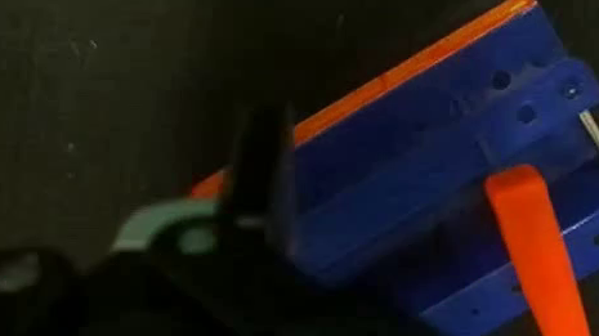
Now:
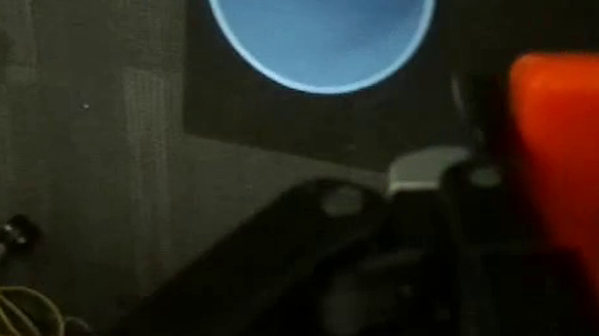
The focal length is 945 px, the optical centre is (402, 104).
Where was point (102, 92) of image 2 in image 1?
out of view
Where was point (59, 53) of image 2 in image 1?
out of view
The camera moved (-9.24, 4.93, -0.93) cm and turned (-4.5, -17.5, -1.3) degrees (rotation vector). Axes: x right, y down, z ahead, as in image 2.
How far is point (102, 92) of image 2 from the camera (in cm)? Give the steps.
Match in image 1: out of view, so can't triangulate
Depth ≈ 167.3 cm
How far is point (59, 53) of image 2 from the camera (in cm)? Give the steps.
Match in image 1: out of view, so can't triangulate
Depth ≈ 167.0 cm
